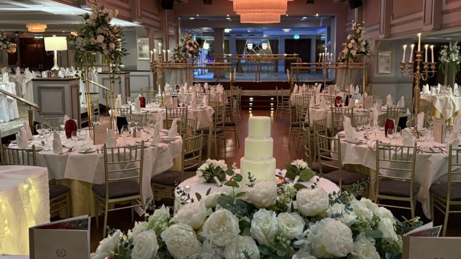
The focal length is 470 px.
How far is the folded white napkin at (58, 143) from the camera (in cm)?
465.2
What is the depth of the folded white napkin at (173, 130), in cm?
558.0
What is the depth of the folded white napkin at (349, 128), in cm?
533.2
